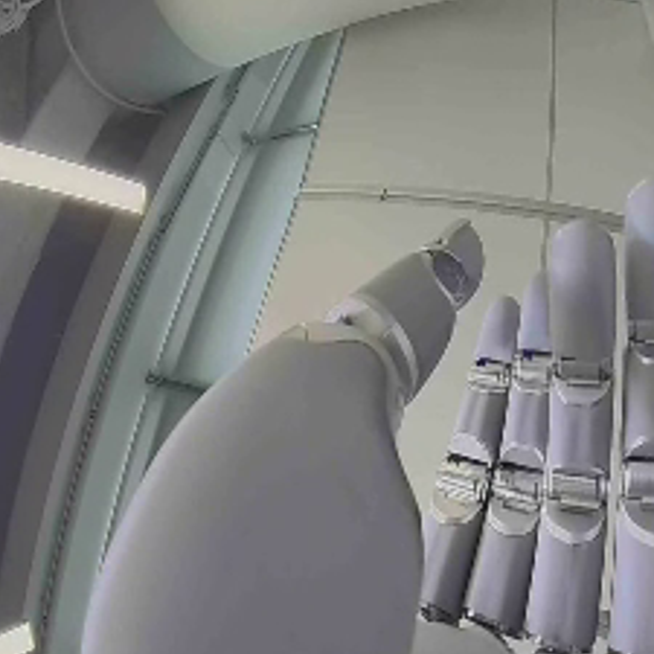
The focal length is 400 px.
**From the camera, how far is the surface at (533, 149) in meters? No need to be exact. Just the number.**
1.1

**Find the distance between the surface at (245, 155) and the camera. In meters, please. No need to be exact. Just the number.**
2.2

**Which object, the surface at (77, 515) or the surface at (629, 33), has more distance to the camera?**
surface at (77, 515)

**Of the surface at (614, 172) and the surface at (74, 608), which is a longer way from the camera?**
surface at (74, 608)

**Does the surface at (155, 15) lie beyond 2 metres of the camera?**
no

